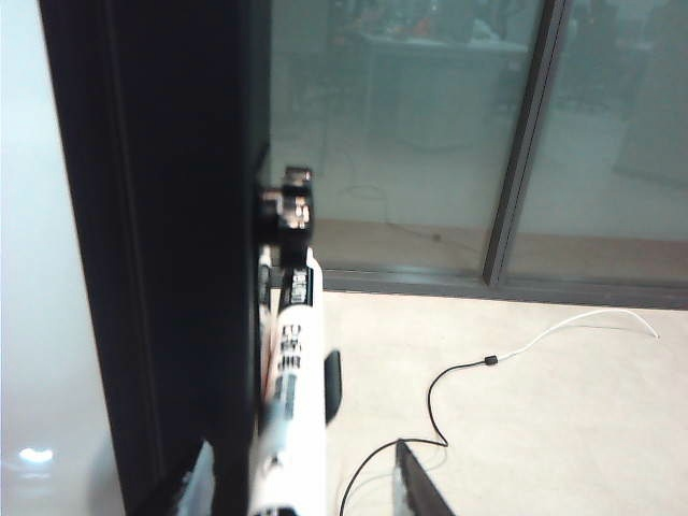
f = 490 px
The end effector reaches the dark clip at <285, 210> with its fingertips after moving 0.5 centimeters to the left, 3.9 centimeters up and 2.6 centimeters forward.
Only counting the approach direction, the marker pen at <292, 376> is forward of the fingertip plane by 2.6 centimeters.
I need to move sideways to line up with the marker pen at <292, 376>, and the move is 0.6 centimeters to the left.
